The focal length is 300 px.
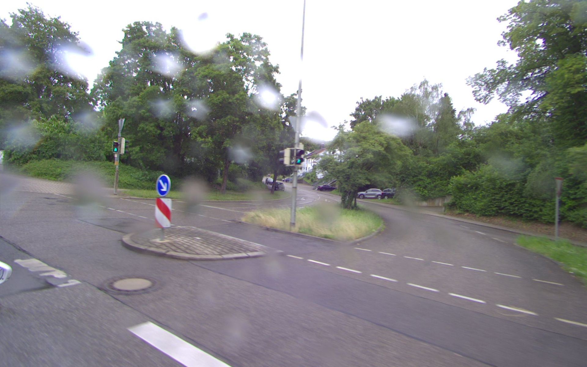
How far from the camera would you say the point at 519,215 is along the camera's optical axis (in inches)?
872

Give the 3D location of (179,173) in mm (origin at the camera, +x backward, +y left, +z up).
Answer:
(-28717, 11035, 1681)

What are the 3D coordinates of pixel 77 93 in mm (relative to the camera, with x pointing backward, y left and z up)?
(-27545, 19862, 8649)

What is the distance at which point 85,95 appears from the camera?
27.9 metres

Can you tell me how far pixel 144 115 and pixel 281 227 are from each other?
1814 cm

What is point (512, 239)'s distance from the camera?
15.3m

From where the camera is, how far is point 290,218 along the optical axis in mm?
11623

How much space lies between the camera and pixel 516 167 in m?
22.1

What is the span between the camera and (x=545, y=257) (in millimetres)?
10110

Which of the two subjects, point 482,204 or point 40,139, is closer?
point 40,139

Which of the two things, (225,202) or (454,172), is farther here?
(454,172)

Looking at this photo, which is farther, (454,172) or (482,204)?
(454,172)

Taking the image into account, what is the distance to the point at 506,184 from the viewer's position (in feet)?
73.3

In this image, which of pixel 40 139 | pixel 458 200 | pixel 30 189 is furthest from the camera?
pixel 458 200

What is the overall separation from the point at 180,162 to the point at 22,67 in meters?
14.8

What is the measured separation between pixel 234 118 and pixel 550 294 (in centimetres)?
2109

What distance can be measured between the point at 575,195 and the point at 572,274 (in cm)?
1392

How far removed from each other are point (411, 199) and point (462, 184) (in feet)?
27.6

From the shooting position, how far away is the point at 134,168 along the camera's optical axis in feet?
79.5

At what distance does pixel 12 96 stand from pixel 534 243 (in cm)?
3725

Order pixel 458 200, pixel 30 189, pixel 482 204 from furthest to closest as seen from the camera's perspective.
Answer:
pixel 458 200
pixel 482 204
pixel 30 189

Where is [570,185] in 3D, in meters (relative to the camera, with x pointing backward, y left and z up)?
(-18.44, -16.83, 0.39)

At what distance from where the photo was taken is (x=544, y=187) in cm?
1977
